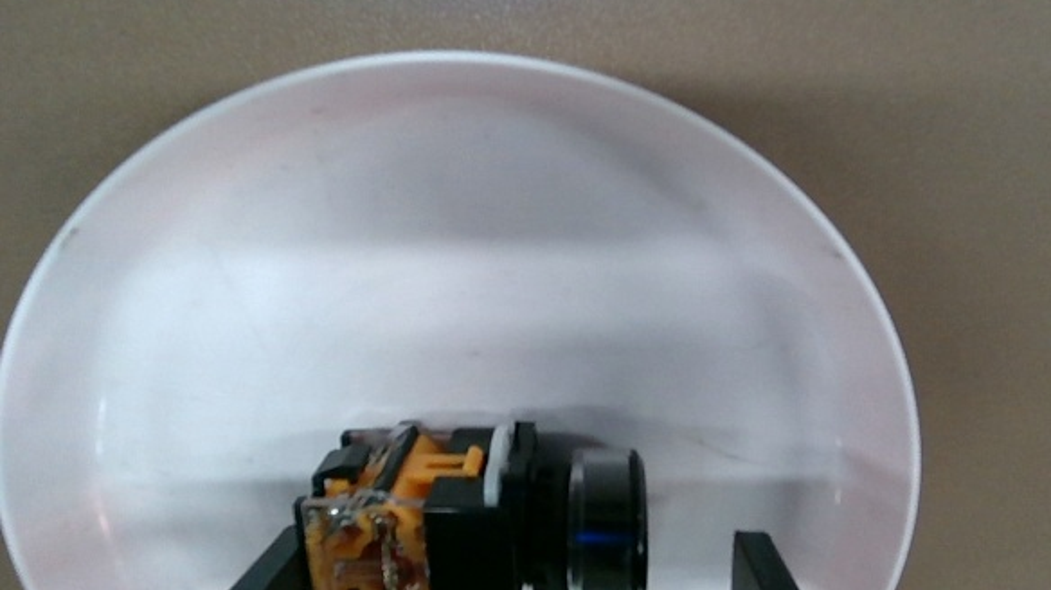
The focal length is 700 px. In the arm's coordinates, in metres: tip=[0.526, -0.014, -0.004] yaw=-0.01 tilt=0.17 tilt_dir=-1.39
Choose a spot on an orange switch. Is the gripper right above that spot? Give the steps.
Orange switch: at (474, 535)
Where the gripper would land: (534, 547)
Gap right in the picture ~ -0.010 m
Gap up in the picture ~ 0.021 m
Picture right, in the arm's axes = (cos(yaw), sin(yaw)) = (cos(-0.01), sin(-0.01)) = (1.000, -0.010)
Picture up, in the arm's axes = (-sin(yaw), cos(yaw)) = (0.010, 1.000)
Move = gap right * picture right + gap up * picture up = -0.010 * (1.000, -0.010) + 0.021 * (0.010, 1.000) = (-0.010, 0.021) m
New position = tip + move = (0.526, -0.014) + (-0.010, 0.021) = (0.516, 0.007) m
Length of the move = sqrt((-0.010)**2 + 0.021**2) = 0.023 m
Lined up (within 0.02 m)? 0.023 >= 0.02, so no
